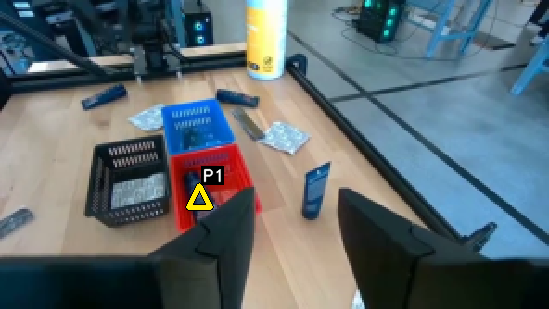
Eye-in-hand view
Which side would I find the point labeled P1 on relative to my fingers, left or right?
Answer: Left.
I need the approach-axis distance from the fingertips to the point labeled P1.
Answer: Around 0.285 m.
